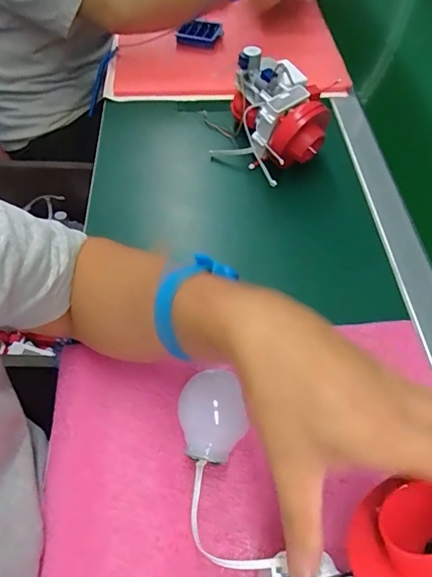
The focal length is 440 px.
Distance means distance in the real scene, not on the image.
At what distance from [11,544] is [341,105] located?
673 millimetres

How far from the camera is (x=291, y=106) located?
0.53 m

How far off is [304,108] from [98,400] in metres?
0.40

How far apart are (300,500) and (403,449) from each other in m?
0.05

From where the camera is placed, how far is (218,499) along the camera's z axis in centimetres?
33.8

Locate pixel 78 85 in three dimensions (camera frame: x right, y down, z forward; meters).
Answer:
(-0.283, -0.418, 0.902)

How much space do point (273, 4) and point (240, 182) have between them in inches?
14.40

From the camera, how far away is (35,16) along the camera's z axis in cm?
62.7

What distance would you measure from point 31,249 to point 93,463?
0.18m

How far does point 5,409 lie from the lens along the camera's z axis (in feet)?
1.04

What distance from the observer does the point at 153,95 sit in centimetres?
67.5

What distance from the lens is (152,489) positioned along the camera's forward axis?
1.120 ft

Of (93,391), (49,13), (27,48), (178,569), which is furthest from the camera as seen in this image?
(27,48)

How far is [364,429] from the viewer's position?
196 millimetres

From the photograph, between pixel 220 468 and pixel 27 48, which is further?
pixel 27 48

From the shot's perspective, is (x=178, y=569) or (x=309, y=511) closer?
(x=309, y=511)

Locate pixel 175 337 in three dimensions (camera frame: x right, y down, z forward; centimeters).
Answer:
(-2.5, 3.0, 27.1)

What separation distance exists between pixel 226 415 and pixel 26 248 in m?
0.19

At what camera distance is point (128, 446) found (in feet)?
1.19

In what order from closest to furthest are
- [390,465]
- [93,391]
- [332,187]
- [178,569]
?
[390,465] < [178,569] < [93,391] < [332,187]

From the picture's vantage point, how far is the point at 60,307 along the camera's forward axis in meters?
0.33

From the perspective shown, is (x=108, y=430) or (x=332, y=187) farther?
(x=332, y=187)

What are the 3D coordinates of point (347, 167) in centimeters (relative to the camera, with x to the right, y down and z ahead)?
(17.0, -15.6, 56.5)
